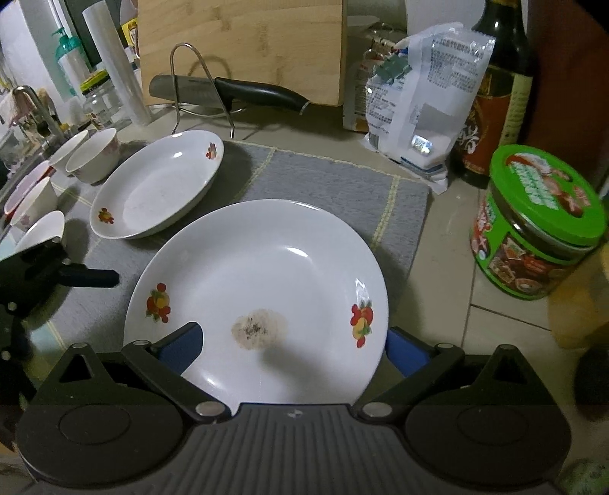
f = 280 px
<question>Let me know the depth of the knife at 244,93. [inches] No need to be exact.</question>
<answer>Roughly 11 inches.</answer>
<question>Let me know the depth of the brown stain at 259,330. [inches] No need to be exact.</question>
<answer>Roughly 8 inches.</answer>
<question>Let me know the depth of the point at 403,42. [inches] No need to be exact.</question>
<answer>Roughly 8 inches.</answer>
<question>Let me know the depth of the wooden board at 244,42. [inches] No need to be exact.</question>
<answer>Roughly 10 inches.</answer>
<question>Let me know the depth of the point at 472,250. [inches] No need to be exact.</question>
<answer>Roughly 8 inches.</answer>
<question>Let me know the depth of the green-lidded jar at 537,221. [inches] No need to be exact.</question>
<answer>Roughly 5 inches.</answer>
